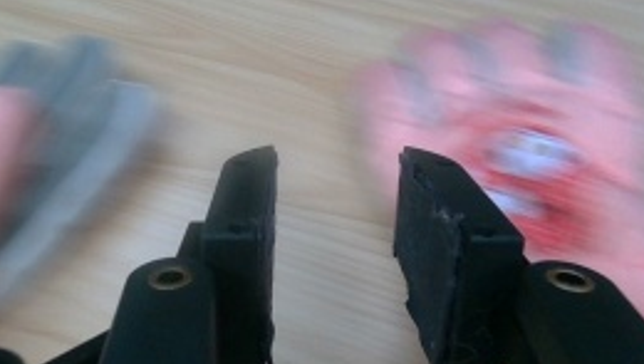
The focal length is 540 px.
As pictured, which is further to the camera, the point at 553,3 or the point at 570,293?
the point at 553,3

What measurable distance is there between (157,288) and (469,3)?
0.910ft

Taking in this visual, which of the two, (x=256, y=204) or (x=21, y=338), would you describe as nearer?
(x=256, y=204)

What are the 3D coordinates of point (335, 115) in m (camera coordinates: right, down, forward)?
(0.006, -0.031, 0.251)

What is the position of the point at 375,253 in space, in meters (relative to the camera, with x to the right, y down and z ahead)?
(0.020, 0.028, 0.213)

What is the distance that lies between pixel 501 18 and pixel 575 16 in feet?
0.13

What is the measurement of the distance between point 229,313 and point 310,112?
0.601 ft

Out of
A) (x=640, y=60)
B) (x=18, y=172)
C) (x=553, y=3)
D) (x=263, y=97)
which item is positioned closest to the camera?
(x=18, y=172)

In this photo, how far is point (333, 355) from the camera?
0.19 metres

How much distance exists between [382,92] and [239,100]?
69 millimetres

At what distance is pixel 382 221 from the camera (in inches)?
8.71

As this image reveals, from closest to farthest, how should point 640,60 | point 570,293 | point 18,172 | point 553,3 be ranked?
point 570,293 → point 18,172 → point 640,60 → point 553,3

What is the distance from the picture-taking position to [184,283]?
0.07 metres

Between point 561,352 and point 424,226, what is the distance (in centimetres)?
3.3

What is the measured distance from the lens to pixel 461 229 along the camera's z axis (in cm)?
7.7

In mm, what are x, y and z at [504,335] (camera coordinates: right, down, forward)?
(26, 22, 79)

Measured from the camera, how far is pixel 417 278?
0.09 m

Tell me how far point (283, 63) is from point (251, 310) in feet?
0.68

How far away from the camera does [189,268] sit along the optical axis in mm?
71

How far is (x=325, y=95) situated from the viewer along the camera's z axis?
0.845 feet

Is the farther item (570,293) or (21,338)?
(21,338)

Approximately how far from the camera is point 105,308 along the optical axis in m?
0.19

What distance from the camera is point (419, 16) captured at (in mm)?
292
